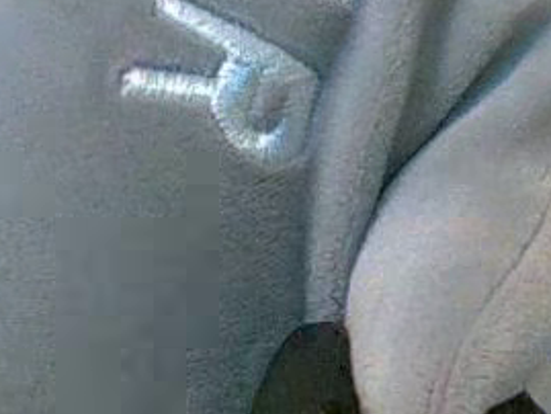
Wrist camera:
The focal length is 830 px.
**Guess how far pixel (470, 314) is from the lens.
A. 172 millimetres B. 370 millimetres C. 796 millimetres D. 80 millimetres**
D. 80 millimetres

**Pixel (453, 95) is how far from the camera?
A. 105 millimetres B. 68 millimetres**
A. 105 millimetres

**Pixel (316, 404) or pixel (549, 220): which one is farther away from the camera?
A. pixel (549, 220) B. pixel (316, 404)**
A. pixel (549, 220)

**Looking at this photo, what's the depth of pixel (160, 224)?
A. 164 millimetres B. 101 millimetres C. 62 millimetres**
B. 101 millimetres

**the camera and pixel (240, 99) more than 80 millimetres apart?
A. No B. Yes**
B. Yes

